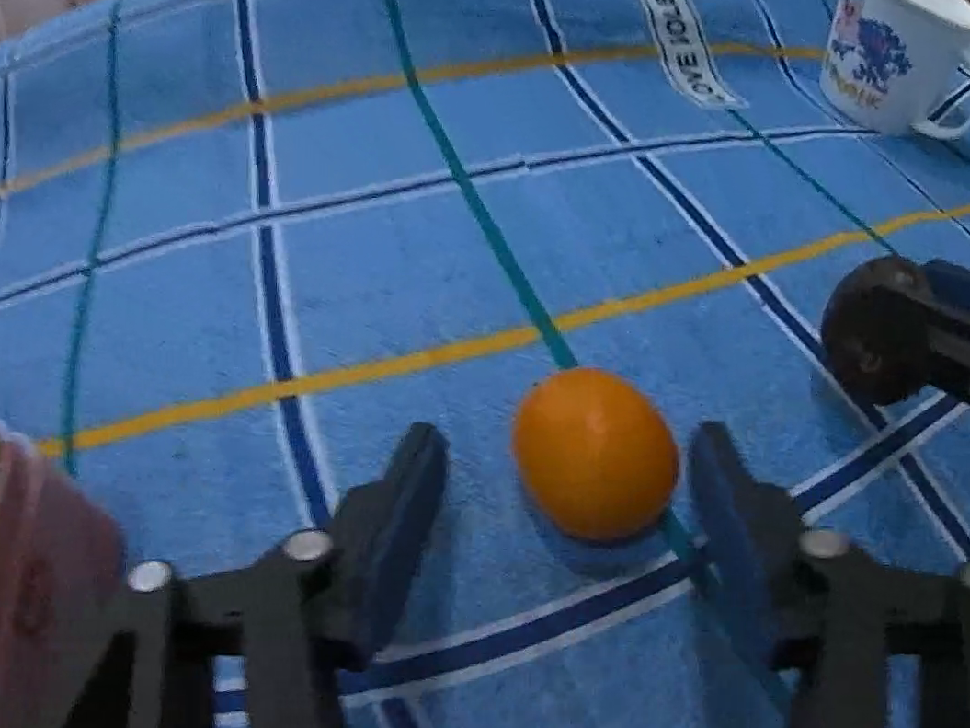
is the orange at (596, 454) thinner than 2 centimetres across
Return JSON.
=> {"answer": false}
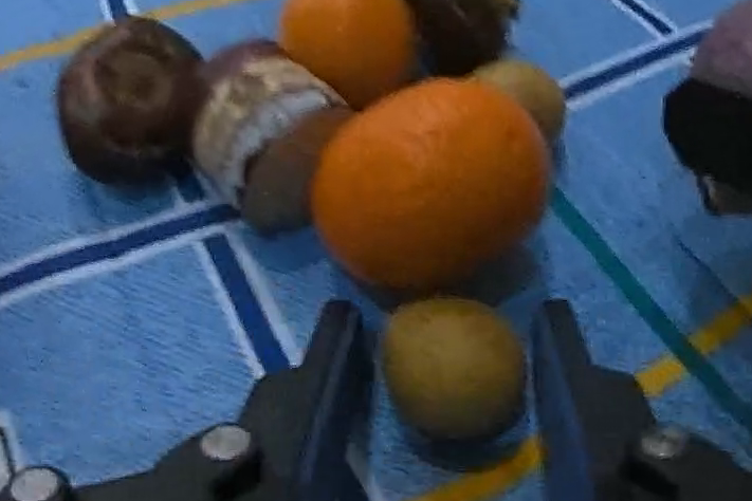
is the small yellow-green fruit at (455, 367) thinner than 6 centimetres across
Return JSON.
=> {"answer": true}
